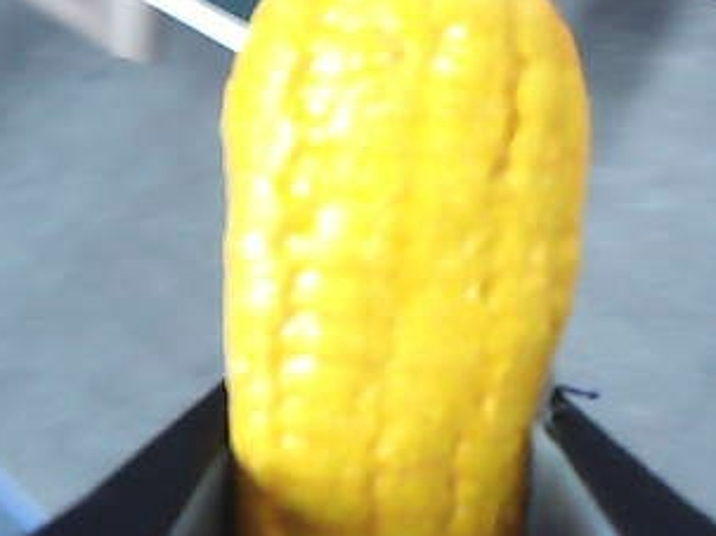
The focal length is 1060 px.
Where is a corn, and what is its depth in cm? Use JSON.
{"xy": [402, 345], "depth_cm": 10.0}
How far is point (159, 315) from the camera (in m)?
0.413
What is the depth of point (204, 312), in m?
0.408
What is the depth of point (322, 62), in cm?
9.8
